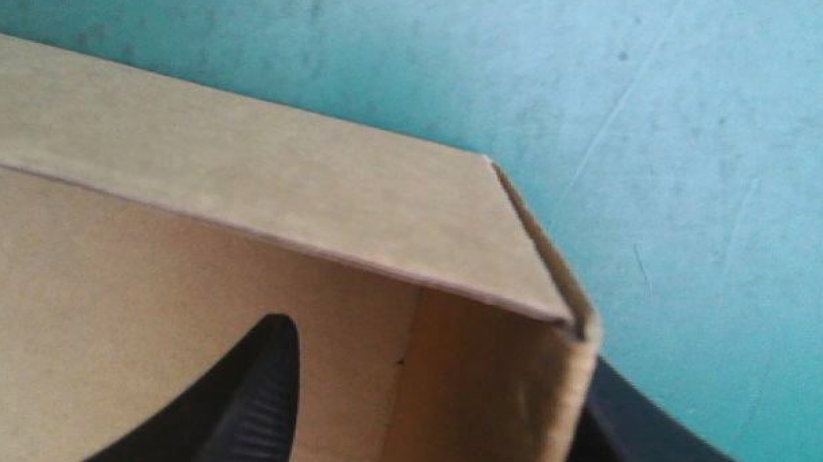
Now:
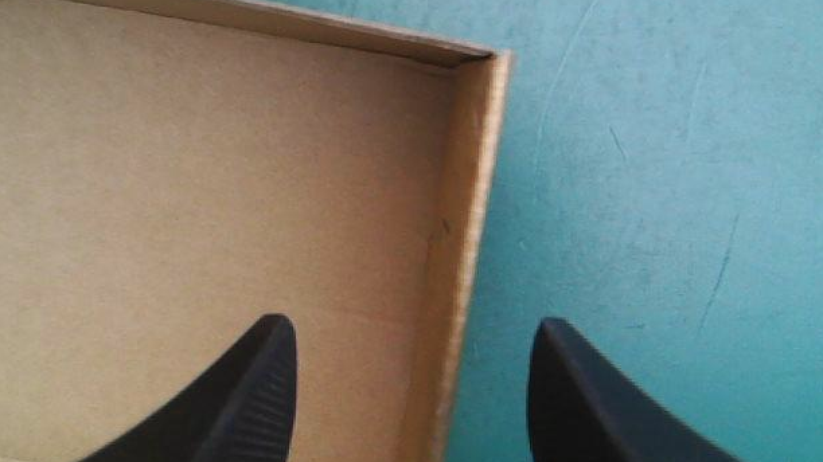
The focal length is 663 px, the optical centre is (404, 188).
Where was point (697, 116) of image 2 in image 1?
[740, 240]
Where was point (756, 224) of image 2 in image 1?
[792, 373]
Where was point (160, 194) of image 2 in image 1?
[42, 287]
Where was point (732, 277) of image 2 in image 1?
[756, 431]
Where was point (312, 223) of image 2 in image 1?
hidden
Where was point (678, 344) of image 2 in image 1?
out of view
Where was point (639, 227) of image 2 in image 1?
[655, 367]
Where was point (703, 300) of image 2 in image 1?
hidden
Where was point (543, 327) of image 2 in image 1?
on the gripper
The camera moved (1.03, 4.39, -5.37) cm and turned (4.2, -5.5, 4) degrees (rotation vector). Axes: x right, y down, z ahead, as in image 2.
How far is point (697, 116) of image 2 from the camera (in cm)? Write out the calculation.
Match in image 1: (740, 240)
Lens distortion: small
Corrected for the turn = (740, 240) rotated by (-4.2, 5.5, -4) degrees = (832, 266)
Disparity in y = 266 - 116 = 150 px
Pixels from centre = 266 - 188 = 78 px
Depth = (focal length * move down - pixels from centre * move ahead) / disparity = (663 * 4.39 - 78 * (-5.37)) / 150 = (2910.57 - (-418.86)) / 150 = 3329.43 / 150 = 22.2 cm
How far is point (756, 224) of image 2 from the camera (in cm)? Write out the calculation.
Match in image 1: (792, 373)
Lens distortion: small
Corrected for the turn = (792, 373) rotated by (-4.2, 5.5, -4) degrees = (909, 408)
Disparity in y = 408 - 224 = 184 px
Pixels from centre = 408 - 188 = 220 px
Depth = (focal length * move down - pixels from centre * move ahead) / disparity = (663 * 4.39 - 220 * (-5.37)) / 184 = (2910.57 - (-1181.4)) / 184 = 4091.97 / 184 = 22.2 cm
